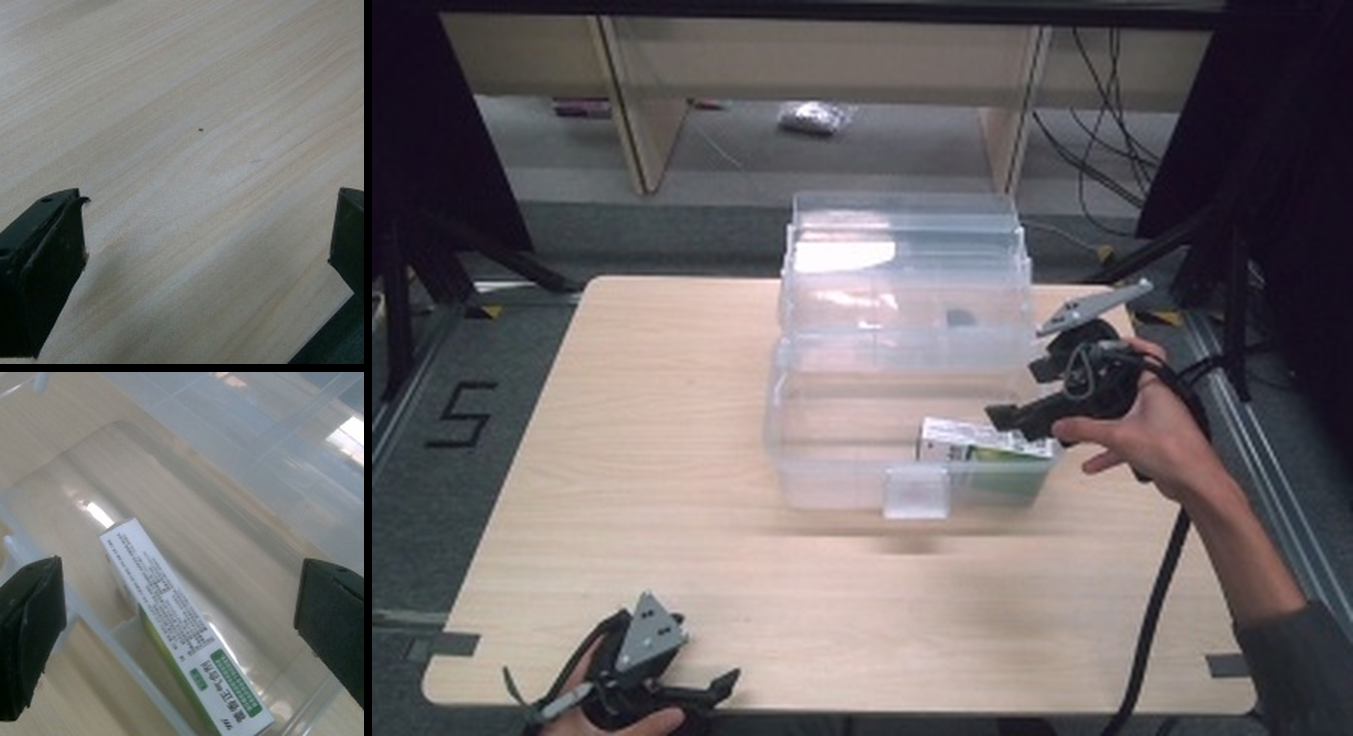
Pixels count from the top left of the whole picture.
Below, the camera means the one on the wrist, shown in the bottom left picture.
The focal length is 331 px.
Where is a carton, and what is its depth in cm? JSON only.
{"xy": [163, 600], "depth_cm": 18.9}
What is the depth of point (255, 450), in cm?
36.1
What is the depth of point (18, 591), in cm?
7.7
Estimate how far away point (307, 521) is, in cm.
32.2
